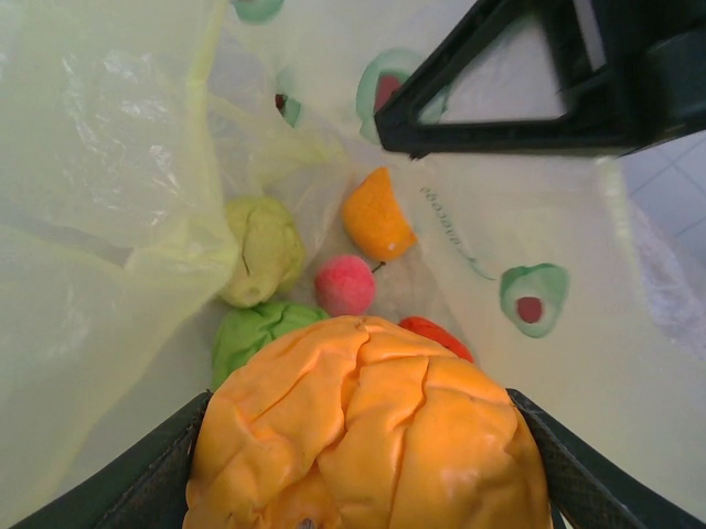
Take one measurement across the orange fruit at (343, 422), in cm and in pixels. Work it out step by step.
Physical size ≈ 5.8 cm
Edges: (203, 422), (525, 422)
Size in pixels = 525 − 203 = 322 px
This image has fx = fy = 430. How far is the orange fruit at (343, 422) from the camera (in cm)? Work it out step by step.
Distance = focal length × physical size / size in pixels = 430 × 5.8 / 322 = 7.7 cm
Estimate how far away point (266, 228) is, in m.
0.243
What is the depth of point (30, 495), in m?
0.207
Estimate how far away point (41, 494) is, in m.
0.208
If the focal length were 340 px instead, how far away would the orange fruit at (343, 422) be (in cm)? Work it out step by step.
Distance = focal length × physical size / size in pixels = 340 × 5.8 / 322 = 6.1 cm
